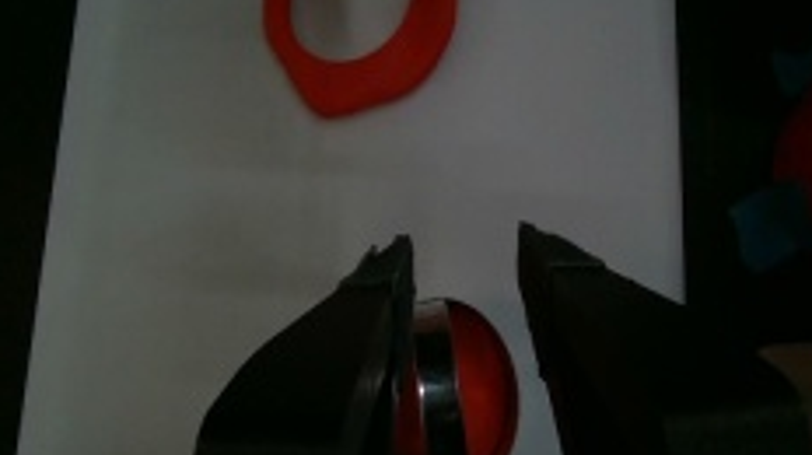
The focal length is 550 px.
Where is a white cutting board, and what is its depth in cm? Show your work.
Location: (201, 208)
Edges: (65, 134), (676, 173)
Apparent span = sqrt((676 - 65)^2 + (173 - 134)^2) = 612 px
Real span ≈ 26.9 cm
Distance = focal length * real span / apparent span = 550 * 26.9 / 612 = 24.2 cm
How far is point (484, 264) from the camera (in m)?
0.231
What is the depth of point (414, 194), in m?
0.235
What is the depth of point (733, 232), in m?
0.239
